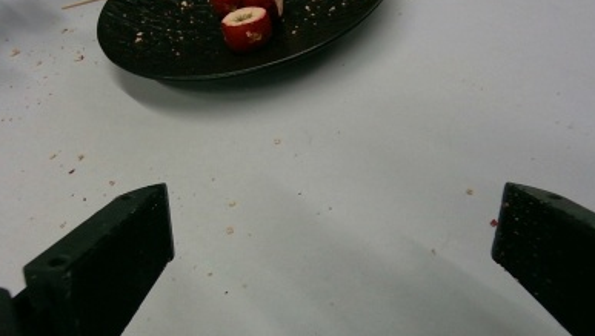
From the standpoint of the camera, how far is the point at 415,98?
172 mm

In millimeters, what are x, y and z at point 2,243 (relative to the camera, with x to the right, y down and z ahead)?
(-143, 37, 163)

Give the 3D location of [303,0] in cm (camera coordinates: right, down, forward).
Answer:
(0.4, -11.5, 22.6)

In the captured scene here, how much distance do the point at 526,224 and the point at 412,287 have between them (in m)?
0.05

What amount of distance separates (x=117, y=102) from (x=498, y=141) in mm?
218

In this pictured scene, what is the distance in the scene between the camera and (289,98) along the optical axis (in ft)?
0.62

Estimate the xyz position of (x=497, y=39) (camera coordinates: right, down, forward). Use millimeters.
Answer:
(114, -74, 187)

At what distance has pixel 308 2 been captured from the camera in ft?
0.73

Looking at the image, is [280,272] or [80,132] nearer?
[280,272]

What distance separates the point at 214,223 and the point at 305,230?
41 millimetres

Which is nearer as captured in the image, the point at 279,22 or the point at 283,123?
the point at 283,123

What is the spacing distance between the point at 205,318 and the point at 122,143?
0.12 metres

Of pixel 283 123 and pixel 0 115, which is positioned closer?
pixel 283 123

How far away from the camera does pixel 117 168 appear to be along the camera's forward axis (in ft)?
0.59

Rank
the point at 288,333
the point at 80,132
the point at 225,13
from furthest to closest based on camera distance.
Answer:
the point at 225,13 → the point at 80,132 → the point at 288,333

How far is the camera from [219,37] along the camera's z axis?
0.710 feet

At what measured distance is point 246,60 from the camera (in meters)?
0.18

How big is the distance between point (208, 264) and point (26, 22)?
0.32 m

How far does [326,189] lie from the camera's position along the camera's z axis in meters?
0.15

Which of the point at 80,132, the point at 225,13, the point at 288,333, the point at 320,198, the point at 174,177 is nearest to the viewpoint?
the point at 288,333

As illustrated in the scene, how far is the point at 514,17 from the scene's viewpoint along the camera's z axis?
195 mm

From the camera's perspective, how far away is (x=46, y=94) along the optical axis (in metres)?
0.23

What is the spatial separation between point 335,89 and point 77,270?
0.15 meters
